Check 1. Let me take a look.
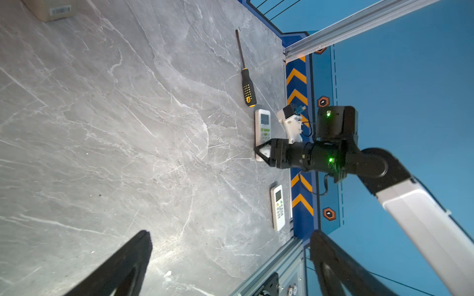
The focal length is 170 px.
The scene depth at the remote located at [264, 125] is 49.6 cm.
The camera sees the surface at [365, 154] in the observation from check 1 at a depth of 28.5 cm.
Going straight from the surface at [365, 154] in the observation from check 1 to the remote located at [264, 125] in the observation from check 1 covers 25.9 cm.
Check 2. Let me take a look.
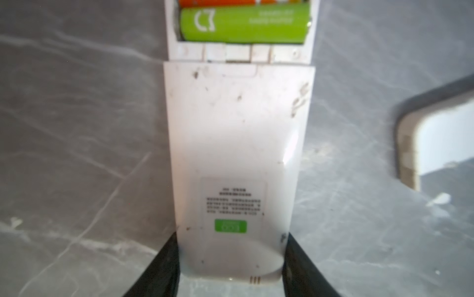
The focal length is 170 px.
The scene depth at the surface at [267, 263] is 8.2 cm.
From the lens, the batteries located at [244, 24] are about 5.5 cm away.
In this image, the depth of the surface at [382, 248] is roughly 10.6 cm.
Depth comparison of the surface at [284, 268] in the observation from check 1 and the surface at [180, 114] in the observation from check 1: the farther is the surface at [284, 268] in the observation from check 1.
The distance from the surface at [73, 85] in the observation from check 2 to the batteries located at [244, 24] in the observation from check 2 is 8.2 cm.
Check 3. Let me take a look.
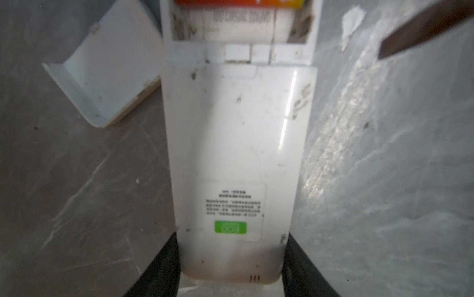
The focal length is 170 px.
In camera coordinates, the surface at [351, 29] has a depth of 6.5 cm.
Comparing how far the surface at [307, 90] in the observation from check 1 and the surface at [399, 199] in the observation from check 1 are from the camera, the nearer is the surface at [399, 199] in the observation from check 1.
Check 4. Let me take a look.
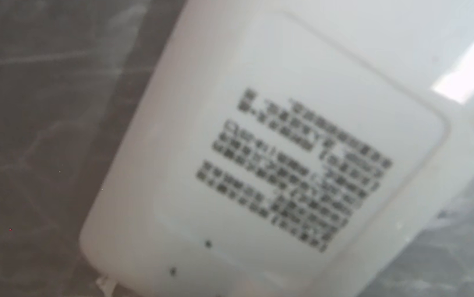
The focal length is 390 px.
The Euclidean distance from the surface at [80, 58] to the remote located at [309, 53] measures 5.0 cm.
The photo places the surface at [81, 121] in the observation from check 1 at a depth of 21.8 cm.
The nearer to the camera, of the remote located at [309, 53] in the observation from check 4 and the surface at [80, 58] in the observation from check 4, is the remote located at [309, 53] in the observation from check 4.
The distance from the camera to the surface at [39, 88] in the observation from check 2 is 7.8 cm.
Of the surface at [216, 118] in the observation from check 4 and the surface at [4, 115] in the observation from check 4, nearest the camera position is the surface at [216, 118] in the observation from check 4.
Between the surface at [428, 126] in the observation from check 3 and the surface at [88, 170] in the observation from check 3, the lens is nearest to the surface at [428, 126] in the observation from check 3.
